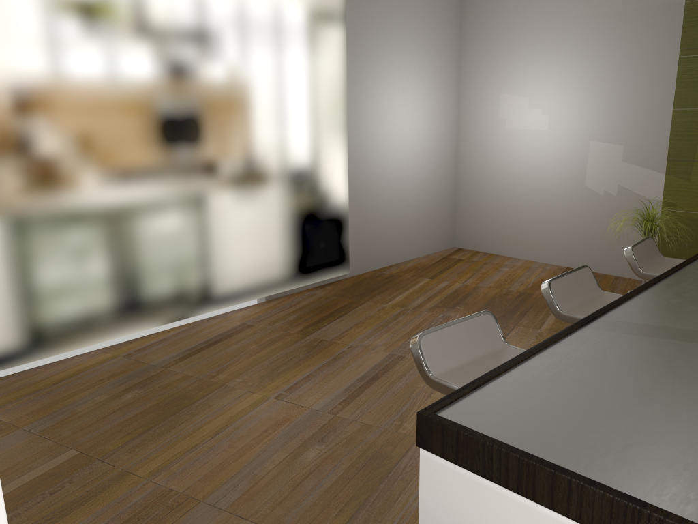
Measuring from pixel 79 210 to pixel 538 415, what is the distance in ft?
11.8

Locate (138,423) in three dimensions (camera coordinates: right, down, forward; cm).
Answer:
(-107, 82, 309)

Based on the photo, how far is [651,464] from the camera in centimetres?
72

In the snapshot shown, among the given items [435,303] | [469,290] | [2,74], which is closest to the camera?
[2,74]

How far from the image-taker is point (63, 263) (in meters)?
3.79

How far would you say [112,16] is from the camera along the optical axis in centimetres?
375

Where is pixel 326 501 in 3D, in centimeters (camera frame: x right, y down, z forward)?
(-9, 97, 246)

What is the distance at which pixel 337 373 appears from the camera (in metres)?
3.64

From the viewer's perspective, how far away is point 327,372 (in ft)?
12.0

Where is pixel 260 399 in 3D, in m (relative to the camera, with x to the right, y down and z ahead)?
(-0.49, 0.76, 3.33)

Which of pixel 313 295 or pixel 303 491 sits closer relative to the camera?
pixel 303 491

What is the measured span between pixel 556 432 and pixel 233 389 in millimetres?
2860

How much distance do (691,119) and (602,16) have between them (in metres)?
1.18

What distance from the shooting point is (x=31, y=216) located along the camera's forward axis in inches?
142

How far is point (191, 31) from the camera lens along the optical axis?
13.6 feet

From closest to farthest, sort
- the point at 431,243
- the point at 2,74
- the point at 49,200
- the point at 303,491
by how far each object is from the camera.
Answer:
the point at 303,491 → the point at 2,74 → the point at 49,200 → the point at 431,243

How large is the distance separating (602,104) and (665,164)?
0.77 meters

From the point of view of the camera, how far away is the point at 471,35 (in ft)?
20.4

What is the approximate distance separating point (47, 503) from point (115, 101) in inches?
96.5

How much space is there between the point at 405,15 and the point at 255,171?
225 centimetres

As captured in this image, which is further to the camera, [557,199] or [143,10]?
[557,199]

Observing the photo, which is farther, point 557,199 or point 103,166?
point 557,199

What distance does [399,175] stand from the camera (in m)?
5.97
